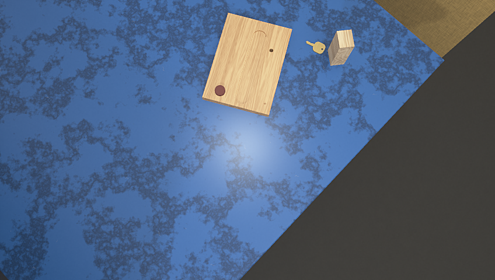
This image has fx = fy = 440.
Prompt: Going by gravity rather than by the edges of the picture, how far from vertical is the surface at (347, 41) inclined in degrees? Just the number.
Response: 90

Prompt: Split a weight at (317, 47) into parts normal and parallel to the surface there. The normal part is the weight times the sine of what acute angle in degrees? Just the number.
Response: 90

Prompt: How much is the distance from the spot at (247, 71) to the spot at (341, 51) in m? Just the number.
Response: 0.193

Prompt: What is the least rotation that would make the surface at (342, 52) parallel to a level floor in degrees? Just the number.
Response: 90

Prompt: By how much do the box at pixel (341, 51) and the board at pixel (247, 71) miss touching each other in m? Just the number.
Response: 0.085

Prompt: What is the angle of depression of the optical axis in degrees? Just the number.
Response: 78

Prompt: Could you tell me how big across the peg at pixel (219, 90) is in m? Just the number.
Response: 0.022

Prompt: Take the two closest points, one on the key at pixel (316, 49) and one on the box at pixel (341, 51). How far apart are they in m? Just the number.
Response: 0.007

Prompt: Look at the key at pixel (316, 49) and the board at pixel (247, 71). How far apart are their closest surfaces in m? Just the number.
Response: 0.036

